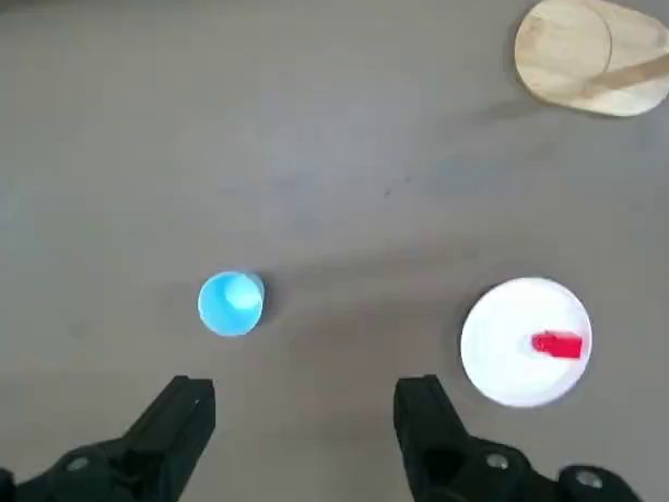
1. Point [333, 445] — depth (cm)? Format: JSON
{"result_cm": 61.3}
2. Is distance camera to point [459, 136] smaller than 30 cm? Format: JSON
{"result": false}
3. Could you estimate how far point [333, 486] is from the camera (cm)? Format: JSON
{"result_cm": 62.1}
4. At what distance from the camera does point [483, 67] appear (cm)? Format: JSON
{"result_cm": 55.6}
5. Is distance camera to point [50, 345] smaller than 30 cm? Format: JSON
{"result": false}
6. Check: point [577, 19] nearer than 20 cm to camera? Format: JSON
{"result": false}
